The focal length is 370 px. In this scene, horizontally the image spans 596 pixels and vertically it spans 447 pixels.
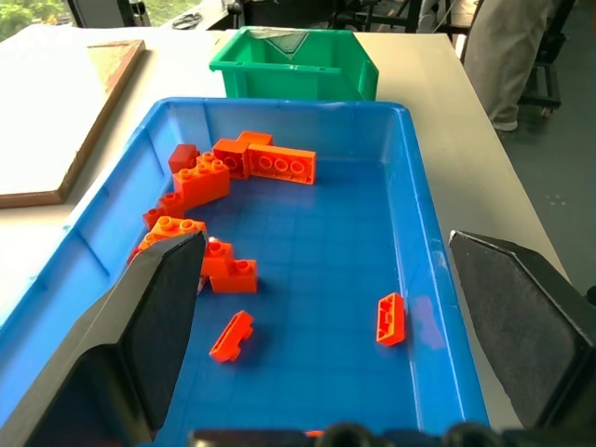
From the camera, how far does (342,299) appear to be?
251mm

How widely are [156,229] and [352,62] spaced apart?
351 millimetres

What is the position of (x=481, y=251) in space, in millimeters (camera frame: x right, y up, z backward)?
(43, -6, -85)

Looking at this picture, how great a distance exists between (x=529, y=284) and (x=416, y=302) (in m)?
0.159

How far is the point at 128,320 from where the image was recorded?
6.1cm

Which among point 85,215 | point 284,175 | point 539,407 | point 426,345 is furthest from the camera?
point 284,175

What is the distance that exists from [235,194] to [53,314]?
0.167 meters

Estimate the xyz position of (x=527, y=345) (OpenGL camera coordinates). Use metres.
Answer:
(0.044, -0.023, -0.070)

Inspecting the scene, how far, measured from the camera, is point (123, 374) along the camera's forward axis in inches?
2.39

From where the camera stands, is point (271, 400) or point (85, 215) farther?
point (85, 215)

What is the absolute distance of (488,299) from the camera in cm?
8.3

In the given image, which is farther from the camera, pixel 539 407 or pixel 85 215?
pixel 85 215

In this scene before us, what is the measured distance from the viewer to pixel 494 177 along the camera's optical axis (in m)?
0.356

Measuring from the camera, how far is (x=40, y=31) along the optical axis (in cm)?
66.3

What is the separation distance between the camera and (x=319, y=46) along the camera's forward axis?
0.459m

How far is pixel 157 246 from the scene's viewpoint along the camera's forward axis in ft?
0.273

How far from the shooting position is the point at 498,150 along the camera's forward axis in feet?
1.280

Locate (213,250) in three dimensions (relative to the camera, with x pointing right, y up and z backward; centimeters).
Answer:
(-5.4, -1.6, -23.9)

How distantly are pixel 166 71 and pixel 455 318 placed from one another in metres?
0.533

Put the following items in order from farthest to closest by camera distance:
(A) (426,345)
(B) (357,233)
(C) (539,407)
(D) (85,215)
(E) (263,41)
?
(E) (263,41) > (B) (357,233) > (D) (85,215) > (A) (426,345) > (C) (539,407)

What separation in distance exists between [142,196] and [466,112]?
0.385m

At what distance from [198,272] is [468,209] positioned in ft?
0.941
